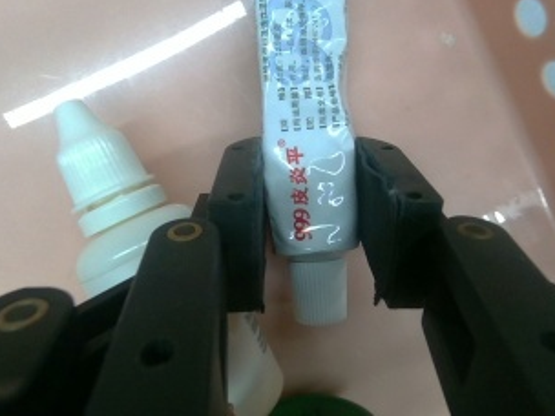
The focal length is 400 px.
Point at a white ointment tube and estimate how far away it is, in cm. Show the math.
Position in the image: (303, 134)
Edges: (263, 153), (355, 147)
Apparent size = √((355 - 263)² + (153 - 147)²) = 92 px
Actual size ≈ 2.1 cm
Distance = focal length × actual size / apparent size = 400 × 2.1 / 92 = 9.1 cm
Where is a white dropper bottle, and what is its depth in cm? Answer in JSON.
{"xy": [106, 205], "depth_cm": 8.6}
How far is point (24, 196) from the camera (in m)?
0.11
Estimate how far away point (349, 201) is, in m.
0.09
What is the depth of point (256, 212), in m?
0.08
